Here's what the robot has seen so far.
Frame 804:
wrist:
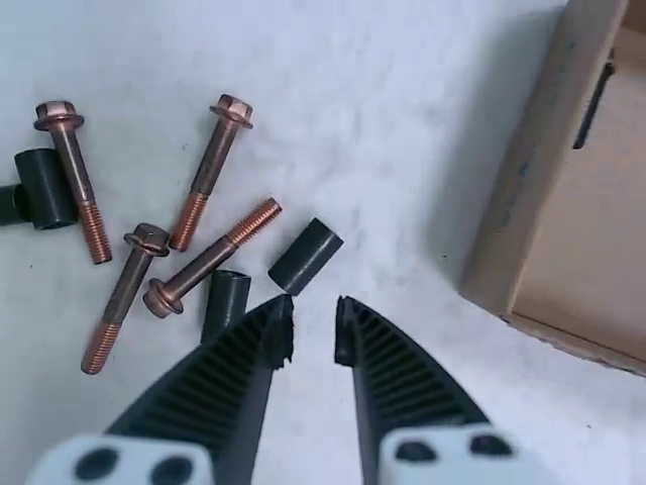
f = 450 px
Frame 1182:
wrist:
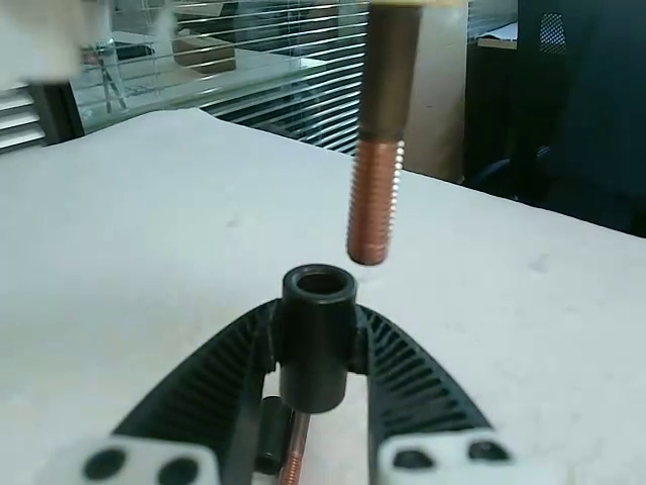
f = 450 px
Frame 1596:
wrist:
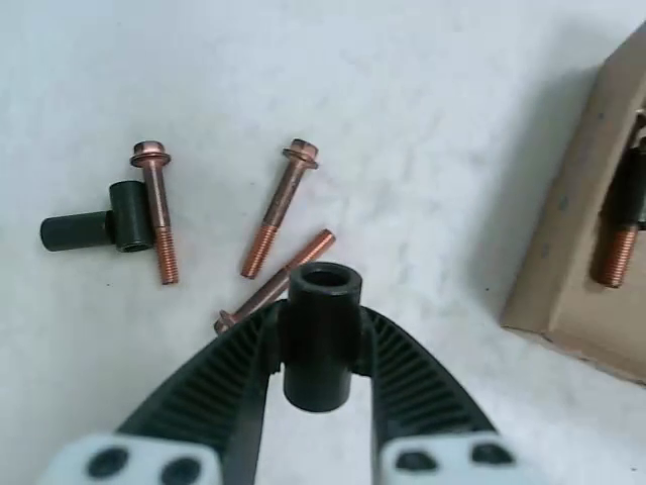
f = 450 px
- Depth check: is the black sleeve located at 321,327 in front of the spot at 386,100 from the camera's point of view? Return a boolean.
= True
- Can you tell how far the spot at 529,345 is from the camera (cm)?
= 22.9
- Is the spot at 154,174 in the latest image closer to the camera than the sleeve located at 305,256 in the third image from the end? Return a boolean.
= False
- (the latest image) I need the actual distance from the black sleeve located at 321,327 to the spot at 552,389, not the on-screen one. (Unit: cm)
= 16.4
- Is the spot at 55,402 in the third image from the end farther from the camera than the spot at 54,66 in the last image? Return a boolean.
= False
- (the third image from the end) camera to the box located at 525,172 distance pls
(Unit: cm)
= 20.2
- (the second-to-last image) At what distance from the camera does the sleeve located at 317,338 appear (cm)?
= 12.1
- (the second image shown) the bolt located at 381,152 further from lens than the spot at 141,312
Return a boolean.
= False
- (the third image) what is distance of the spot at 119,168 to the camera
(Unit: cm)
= 25.0
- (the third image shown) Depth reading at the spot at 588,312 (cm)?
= 22.5
